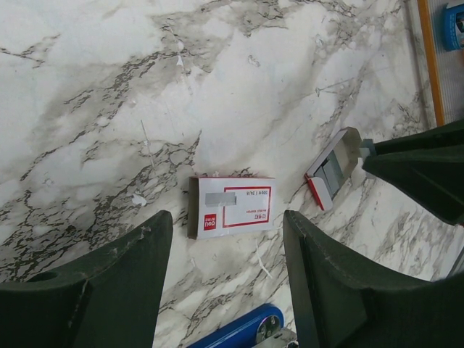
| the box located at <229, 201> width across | 39 millimetres |
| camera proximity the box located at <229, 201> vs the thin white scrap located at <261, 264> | the box |
